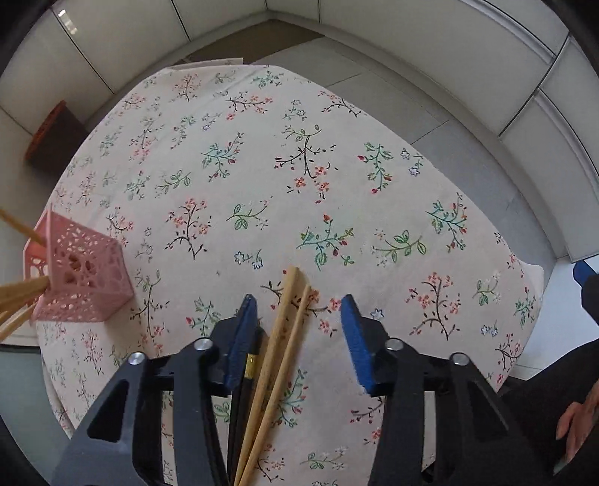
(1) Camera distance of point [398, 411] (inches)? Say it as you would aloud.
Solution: Two inches
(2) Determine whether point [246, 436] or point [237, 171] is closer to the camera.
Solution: Point [246, 436]
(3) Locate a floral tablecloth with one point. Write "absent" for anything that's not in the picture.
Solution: [262, 187]
